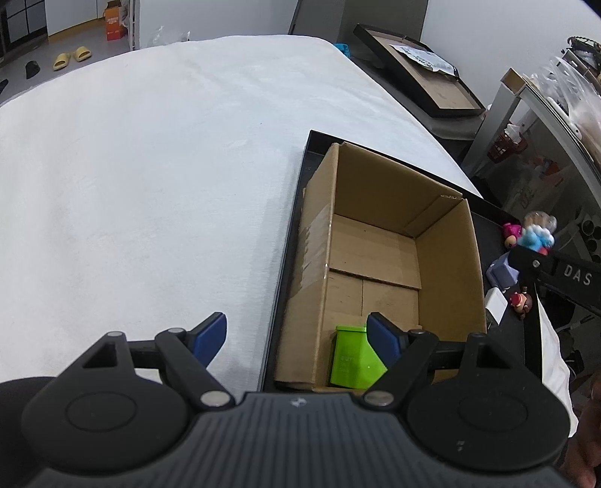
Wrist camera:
Question: Would you say the spot at (x=447, y=309) or the spot at (x=226, y=109) is farther from the camera?
Answer: The spot at (x=226, y=109).

Question: Would you say the spot at (x=215, y=161) or the spot at (x=508, y=236) is farther from the camera?
Answer: The spot at (x=508, y=236).

Question: what depth is the spot at (x=370, y=111) at
Measure in inches.
Answer: 17.7 inches.

Question: camera to the spot at (x=440, y=168) distance pls
Measure in inches.
Answer: 16.5 inches.

Question: Find the depth of the spot at (x=440, y=167). Measure in inches.
Answer: 16.6 inches.

Question: Kindly provide the distance between the spot at (x=447, y=309) and the spot at (x=370, y=111). Measure in inches.
Answer: 14.8 inches.

Question: Q: distance between the spot at (x=226, y=109) and the spot at (x=508, y=236), in inches?
Answer: 19.4 inches.

